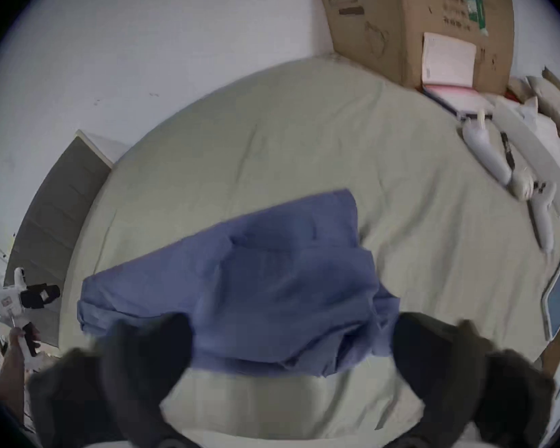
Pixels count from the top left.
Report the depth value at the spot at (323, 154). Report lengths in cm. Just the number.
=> 22.7
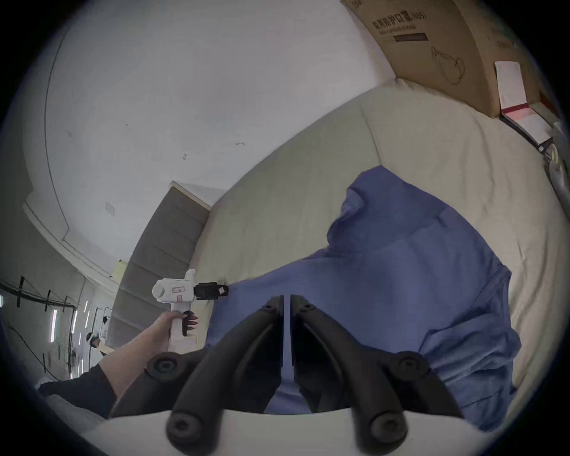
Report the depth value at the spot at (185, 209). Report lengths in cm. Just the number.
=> 107.6
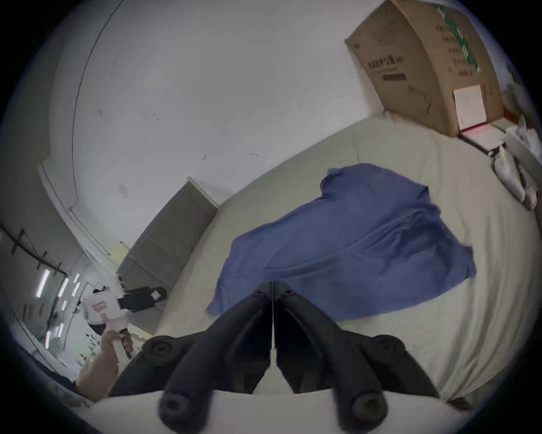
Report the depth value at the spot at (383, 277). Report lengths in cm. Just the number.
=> 22.5
